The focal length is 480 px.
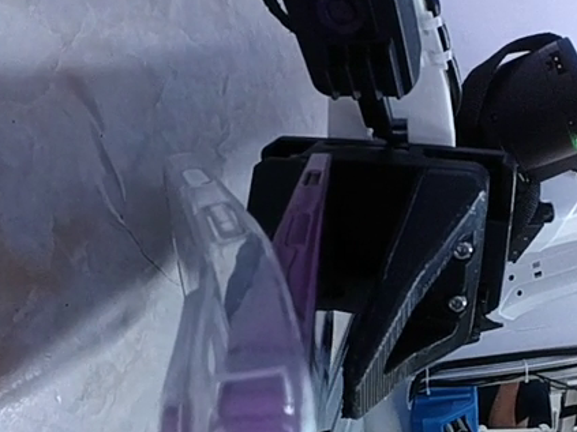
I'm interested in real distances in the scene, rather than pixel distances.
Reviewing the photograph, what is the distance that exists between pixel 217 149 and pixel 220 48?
0.075 metres

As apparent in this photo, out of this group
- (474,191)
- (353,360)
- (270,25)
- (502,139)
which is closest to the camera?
(353,360)

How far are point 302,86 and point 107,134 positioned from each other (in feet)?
0.990

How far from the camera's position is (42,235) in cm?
14.4

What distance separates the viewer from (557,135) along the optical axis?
0.665 feet

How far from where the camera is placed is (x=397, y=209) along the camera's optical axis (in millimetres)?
160

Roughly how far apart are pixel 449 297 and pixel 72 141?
0.142 metres

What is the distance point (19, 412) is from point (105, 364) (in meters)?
0.043

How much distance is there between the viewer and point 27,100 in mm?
145

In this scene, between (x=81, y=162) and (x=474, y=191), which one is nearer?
(x=474, y=191)

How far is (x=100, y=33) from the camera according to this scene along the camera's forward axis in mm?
185

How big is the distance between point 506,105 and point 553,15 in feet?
1.661

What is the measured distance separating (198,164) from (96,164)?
0.079 meters

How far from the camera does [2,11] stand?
0.440 ft

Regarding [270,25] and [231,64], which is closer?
[231,64]

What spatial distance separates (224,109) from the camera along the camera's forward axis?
11.33 inches

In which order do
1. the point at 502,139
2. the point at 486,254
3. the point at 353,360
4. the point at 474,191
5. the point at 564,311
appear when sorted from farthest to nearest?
the point at 564,311
the point at 502,139
the point at 486,254
the point at 474,191
the point at 353,360

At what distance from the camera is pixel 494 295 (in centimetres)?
16.8

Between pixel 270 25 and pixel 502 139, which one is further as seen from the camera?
pixel 270 25

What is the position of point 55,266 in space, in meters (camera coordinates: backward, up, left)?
(-0.147, -0.017, 0.078)

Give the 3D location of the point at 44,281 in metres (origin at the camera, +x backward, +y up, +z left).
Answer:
(-0.142, -0.021, 0.079)

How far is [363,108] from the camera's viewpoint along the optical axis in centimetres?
16.5

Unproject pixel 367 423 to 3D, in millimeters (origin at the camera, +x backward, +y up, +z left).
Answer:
(-479, -221, -86)
